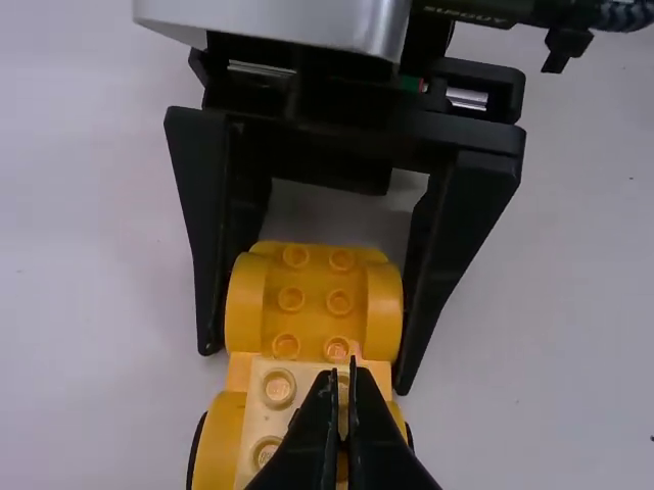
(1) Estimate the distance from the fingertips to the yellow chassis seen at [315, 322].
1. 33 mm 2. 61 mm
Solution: 1. 33 mm
